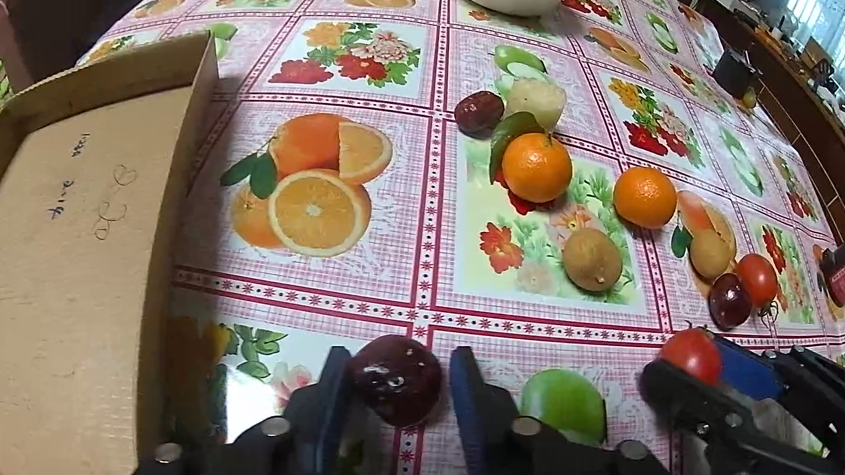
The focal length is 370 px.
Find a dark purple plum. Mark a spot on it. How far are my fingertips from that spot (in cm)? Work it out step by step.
Where the fingertips would meet: pixel (399, 358), depth ≈ 13.1 cm
Dark purple plum: pixel (399, 387), depth ≈ 10.7 cm
Ahead = object depth - fingertip depth = 10.7 - 13.1 = -2.4 cm
Right of the fingertips ≈ 0.0 cm
Down from the fingertips ≈ 0.3 cm
Distance = sqrt(ahead^2 + right^2 + down^2) = sqrt((-2.4)^2 + 0.0^2 + 0.3^2) = 2.4 cm
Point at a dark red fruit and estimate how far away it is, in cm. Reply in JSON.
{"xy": [479, 112], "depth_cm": 18.2}
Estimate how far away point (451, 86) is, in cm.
21.5
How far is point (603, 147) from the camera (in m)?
0.203
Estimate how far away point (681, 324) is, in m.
0.147
